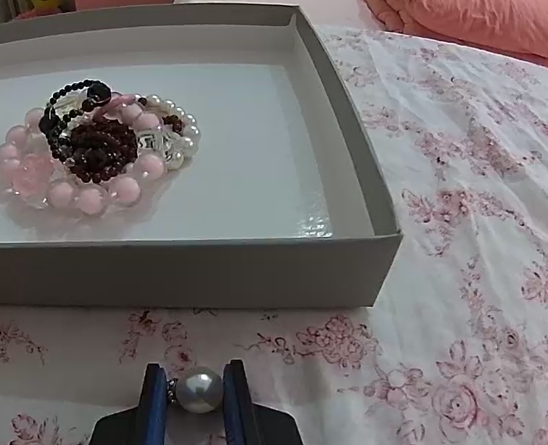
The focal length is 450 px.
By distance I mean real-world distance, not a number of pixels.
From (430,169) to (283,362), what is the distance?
5.11 inches

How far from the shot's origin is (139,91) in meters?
0.239

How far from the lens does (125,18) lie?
0.264m

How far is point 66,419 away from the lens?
0.365 ft

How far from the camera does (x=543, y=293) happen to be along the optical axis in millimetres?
164

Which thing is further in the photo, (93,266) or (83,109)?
(83,109)

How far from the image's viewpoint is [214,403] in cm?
11.6

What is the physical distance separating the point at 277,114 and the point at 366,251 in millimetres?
123

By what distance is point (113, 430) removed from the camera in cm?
8.1

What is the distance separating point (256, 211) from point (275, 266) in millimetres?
54

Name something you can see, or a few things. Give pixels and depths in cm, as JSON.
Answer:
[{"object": "grey pearl earring", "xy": [199, 391], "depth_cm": 11.4}, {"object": "tray", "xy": [65, 274], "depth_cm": 12.2}, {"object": "orange quilt", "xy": [493, 5], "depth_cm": 95.7}, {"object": "pink-flowered cloth", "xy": [522, 375], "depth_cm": 13.7}]

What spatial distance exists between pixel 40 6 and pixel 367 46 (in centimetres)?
200.8

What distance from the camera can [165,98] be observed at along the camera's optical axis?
0.235m

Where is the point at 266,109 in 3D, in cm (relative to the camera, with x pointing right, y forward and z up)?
(-0.3, 23.3, 6.0)

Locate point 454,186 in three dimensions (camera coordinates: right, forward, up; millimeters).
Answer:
(88, 205, 19)

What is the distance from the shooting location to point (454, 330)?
148 mm

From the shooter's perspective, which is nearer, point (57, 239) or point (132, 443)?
point (132, 443)

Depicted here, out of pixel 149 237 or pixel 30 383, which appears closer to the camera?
pixel 30 383
